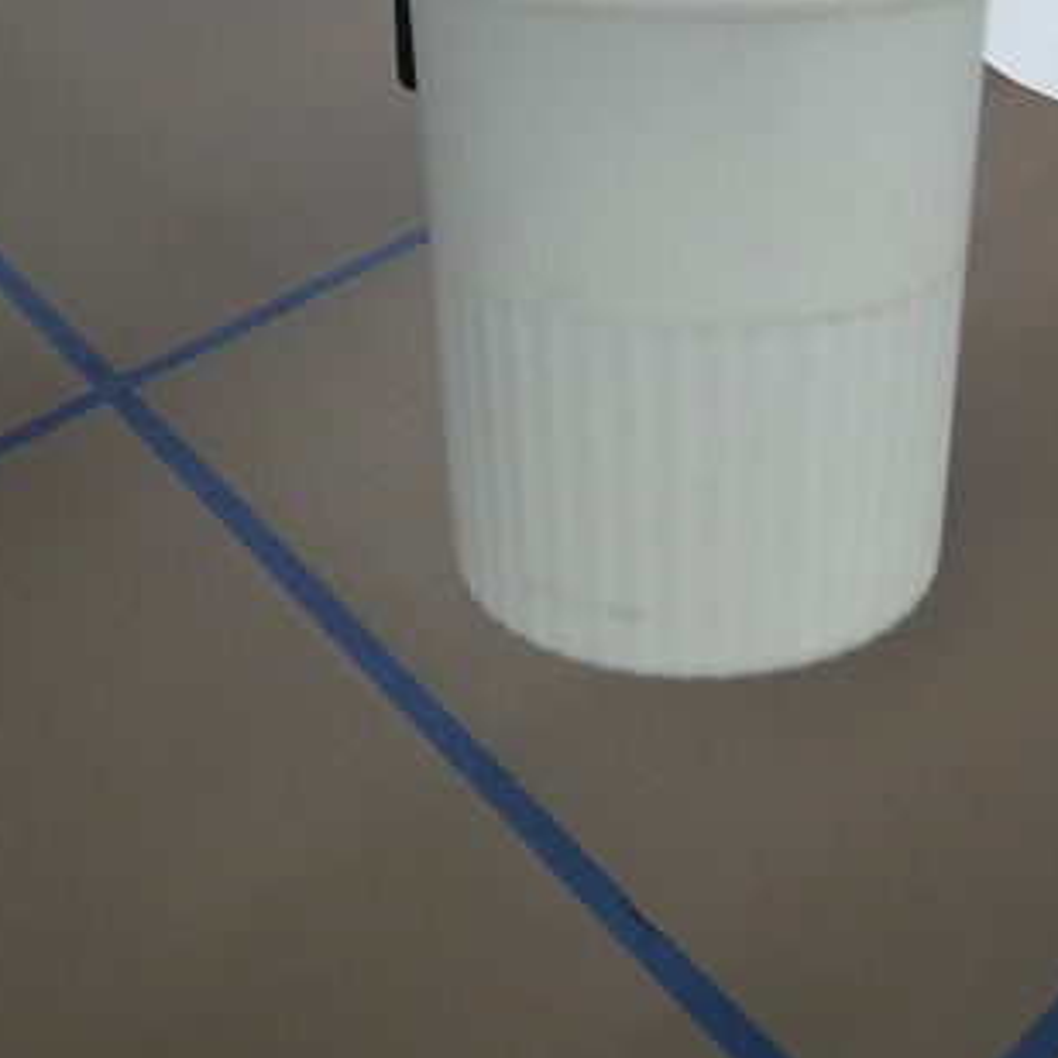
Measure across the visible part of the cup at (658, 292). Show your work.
Physical span ≈ 8.5 cm
Opposite edges: (438, 286), (960, 301)
Apparent span = √((960 − 438)² + (301 − 286)²) = 522 px
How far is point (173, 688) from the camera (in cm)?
47.9
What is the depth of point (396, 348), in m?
0.606
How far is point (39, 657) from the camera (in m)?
0.492
